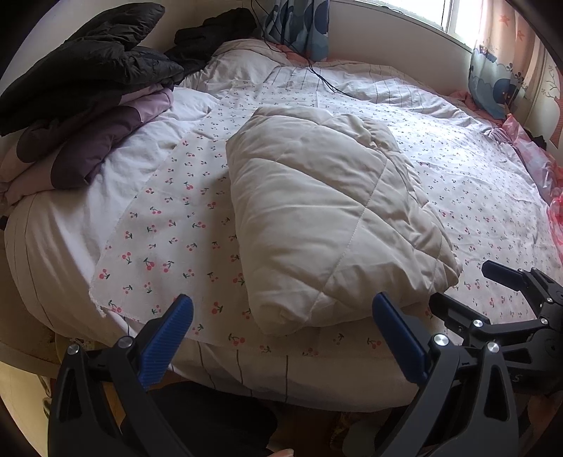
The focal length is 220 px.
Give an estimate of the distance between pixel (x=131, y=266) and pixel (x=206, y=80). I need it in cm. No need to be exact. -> 66 centimetres
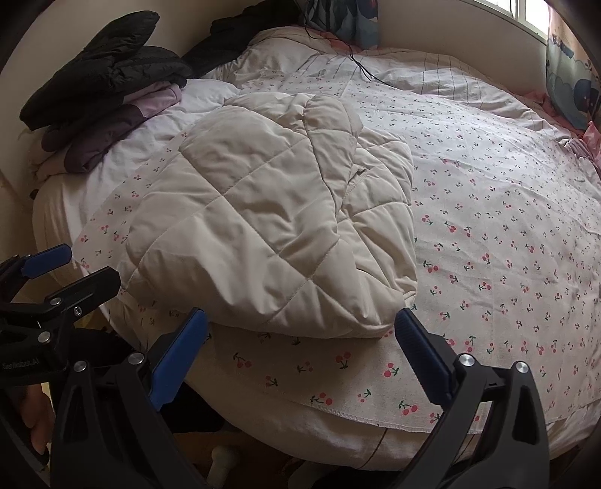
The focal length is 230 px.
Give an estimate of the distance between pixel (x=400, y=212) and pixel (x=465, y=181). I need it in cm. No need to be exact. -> 23 centimetres
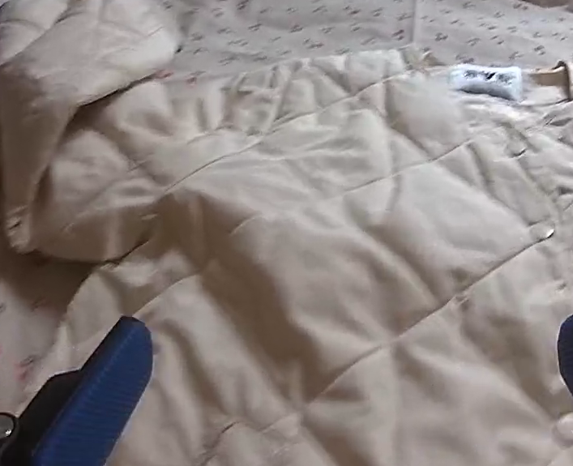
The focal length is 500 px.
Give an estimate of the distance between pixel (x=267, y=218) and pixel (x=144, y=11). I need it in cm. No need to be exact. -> 26 centimetres
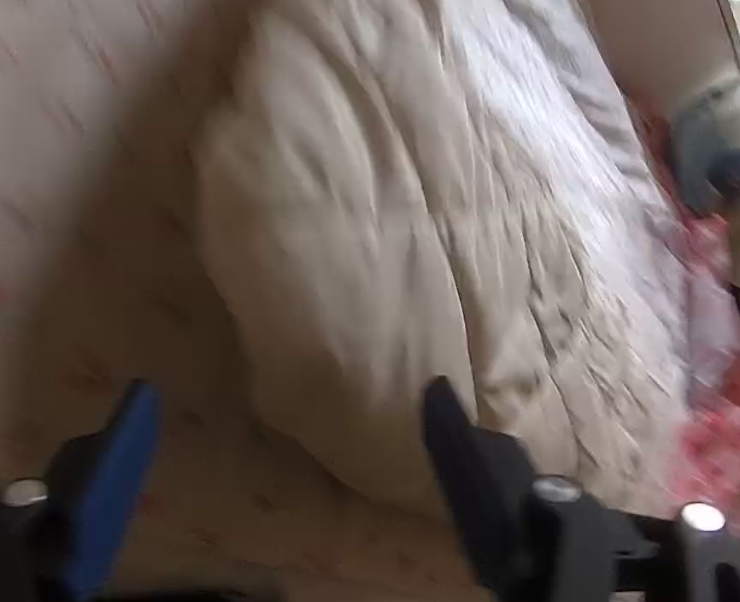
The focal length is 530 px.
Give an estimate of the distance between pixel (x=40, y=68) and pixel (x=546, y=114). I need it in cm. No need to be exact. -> 73 centimetres
